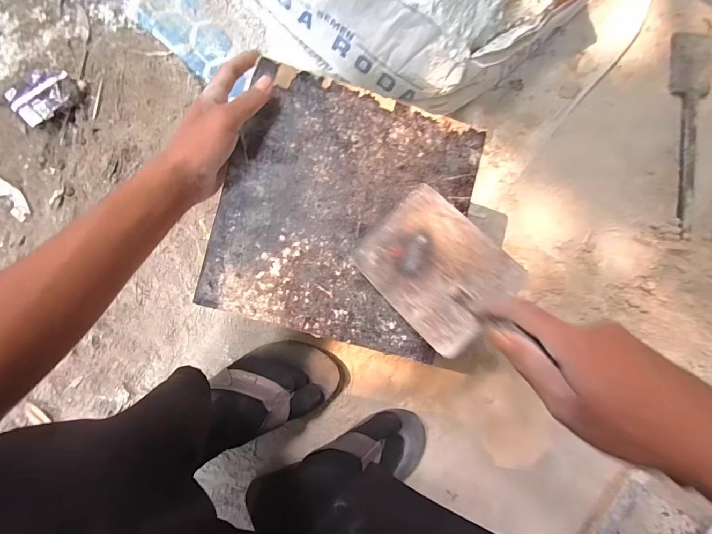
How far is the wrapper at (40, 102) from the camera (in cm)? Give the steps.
Edge pixels: (13, 112), (67, 72)
Real size ≈ 9.0 cm
Apparent size = √((67 - 13)² + (112 - 72)²) = 67 px
Focal length ≈ 370 px
Distance from the camera = focal length · real size / apparent size = 370 · 9.0 / 67 = 49.7 cm
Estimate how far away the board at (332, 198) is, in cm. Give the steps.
Edge pixels: (373, 95), (309, 333)
Real size ≈ 24.3 cm
Apparent size = √((373 - 309)² + (333 - 95)²) = 246 px
Distance from the camera = focal length · real size / apparent size = 370 · 24.3 / 246 = 36.5 cm
